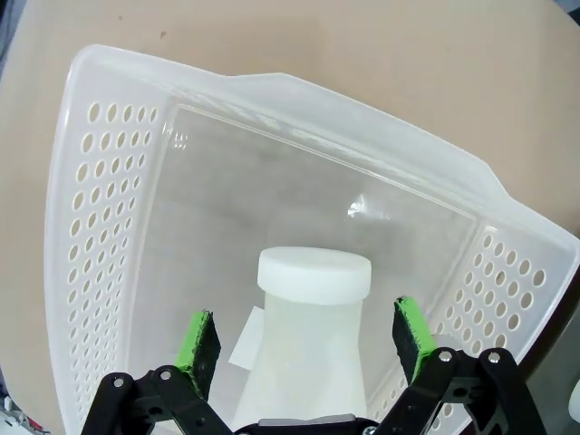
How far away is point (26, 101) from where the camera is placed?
0.159 meters

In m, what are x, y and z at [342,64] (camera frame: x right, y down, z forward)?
(0.027, -0.079, 0.153)

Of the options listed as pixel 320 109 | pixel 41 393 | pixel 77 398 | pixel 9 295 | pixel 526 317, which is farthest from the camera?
pixel 41 393

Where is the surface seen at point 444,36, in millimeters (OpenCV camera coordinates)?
(84, -100, 144)

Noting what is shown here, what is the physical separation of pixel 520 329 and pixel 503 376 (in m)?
0.058

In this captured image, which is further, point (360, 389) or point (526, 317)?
point (360, 389)

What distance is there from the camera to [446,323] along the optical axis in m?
0.172

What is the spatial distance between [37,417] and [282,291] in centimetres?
39.7

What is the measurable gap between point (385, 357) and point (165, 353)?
15.1cm

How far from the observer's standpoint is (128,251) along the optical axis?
6.96 inches

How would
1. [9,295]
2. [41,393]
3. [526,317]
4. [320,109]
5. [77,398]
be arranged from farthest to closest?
[41,393]
[9,295]
[77,398]
[526,317]
[320,109]

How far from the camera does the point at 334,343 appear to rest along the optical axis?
13.4cm

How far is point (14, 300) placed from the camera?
0.677ft

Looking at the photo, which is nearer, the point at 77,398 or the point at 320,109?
the point at 320,109

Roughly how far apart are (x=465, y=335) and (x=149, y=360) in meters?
0.208

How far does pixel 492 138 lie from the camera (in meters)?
0.159

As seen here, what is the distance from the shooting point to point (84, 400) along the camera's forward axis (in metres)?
0.156

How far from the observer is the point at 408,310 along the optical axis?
0.125m

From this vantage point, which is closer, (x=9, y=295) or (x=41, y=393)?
(x=9, y=295)

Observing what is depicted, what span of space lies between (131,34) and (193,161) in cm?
8.4

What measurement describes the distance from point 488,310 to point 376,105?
12.1 cm

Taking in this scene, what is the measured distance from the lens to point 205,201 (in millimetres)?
173

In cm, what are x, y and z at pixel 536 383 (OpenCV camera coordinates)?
(22.4, 14.7, 21.0)
